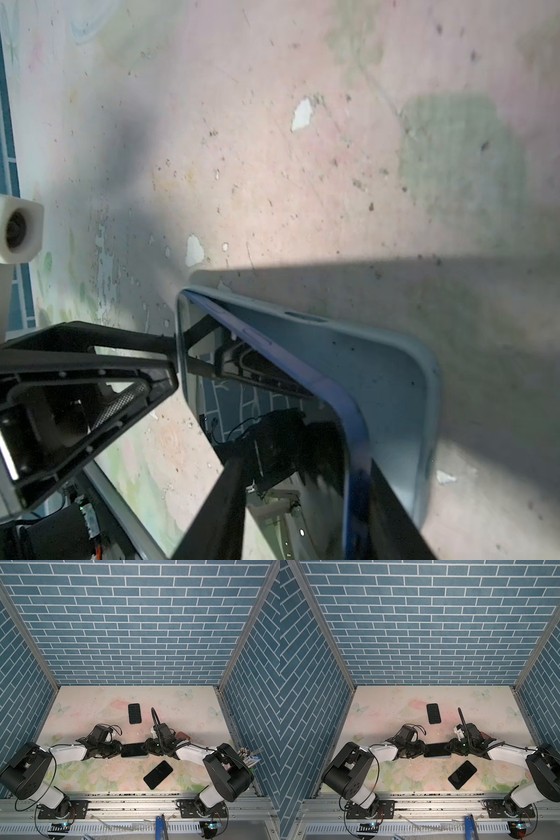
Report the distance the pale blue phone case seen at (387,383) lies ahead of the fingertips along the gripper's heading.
28 mm ahead.
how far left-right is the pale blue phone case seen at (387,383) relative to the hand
Close to 35 mm right.
